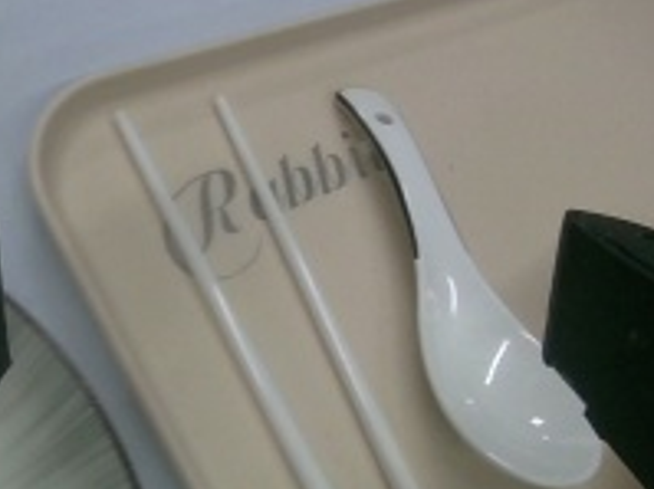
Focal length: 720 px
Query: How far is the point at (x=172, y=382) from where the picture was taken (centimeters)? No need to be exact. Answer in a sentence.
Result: Along the camera's viewing axis, the point at (x=172, y=382) is 17 centimeters out.
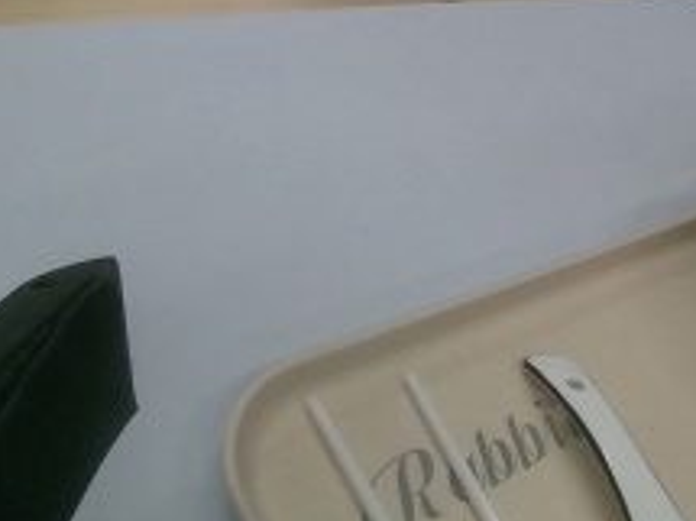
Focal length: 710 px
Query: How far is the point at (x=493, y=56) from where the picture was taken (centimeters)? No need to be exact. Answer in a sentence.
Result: Along the camera's viewing axis, the point at (x=493, y=56) is 43 centimeters out.
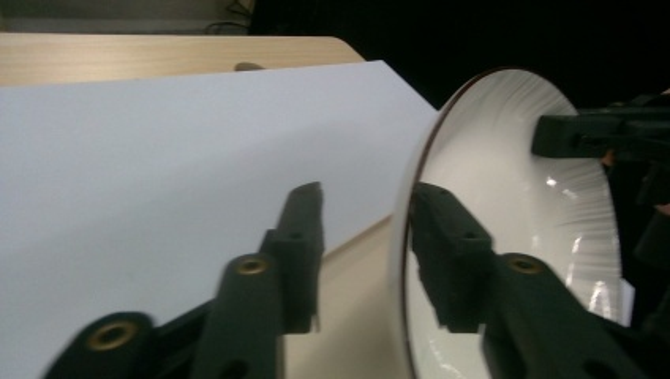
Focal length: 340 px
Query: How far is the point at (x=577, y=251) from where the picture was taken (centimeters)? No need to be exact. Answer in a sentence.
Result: Along the camera's viewing axis, the point at (x=577, y=251) is 21 centimeters out.
